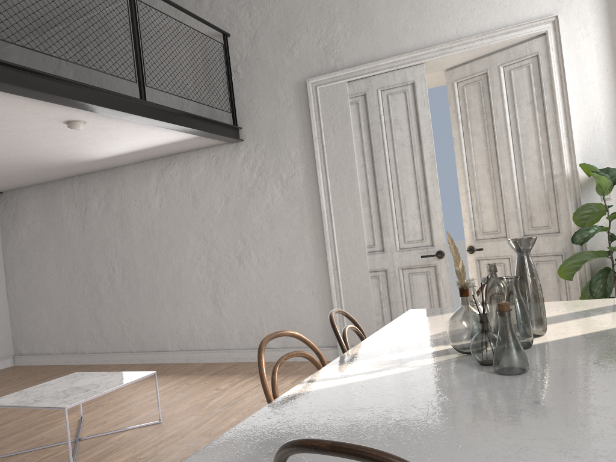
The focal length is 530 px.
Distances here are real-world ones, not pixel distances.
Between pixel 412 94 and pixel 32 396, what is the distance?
13.5ft

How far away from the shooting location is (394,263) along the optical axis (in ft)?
17.3

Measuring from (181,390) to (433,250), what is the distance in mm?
2733

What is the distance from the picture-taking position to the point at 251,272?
593 centimetres

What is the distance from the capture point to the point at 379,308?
5.37 m

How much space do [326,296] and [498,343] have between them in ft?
13.1

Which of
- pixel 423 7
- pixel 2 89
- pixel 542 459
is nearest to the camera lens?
pixel 542 459

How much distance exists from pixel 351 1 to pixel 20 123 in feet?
10.7

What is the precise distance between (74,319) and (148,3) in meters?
4.12

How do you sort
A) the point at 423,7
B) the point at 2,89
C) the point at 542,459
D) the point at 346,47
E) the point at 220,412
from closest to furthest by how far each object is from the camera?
1. the point at 542,459
2. the point at 2,89
3. the point at 220,412
4. the point at 423,7
5. the point at 346,47

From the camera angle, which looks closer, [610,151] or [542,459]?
[542,459]

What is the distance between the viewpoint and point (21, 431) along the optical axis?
4.30 meters

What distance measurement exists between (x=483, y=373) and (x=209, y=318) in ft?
16.0

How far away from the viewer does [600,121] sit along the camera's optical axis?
14.7 feet

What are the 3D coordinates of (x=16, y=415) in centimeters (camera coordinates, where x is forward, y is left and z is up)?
(483, 264, -163)

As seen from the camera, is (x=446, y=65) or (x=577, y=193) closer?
(x=577, y=193)

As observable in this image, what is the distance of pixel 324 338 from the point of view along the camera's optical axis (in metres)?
5.59

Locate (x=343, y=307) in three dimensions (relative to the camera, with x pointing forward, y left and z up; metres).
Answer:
(5.48, -0.36, -0.74)

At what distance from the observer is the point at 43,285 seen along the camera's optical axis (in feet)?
24.0

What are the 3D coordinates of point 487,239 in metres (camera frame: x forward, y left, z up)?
(5.20, -1.75, -0.04)

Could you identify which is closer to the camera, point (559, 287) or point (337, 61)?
point (559, 287)

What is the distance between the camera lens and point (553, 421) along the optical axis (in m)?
1.19

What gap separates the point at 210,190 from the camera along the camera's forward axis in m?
6.12
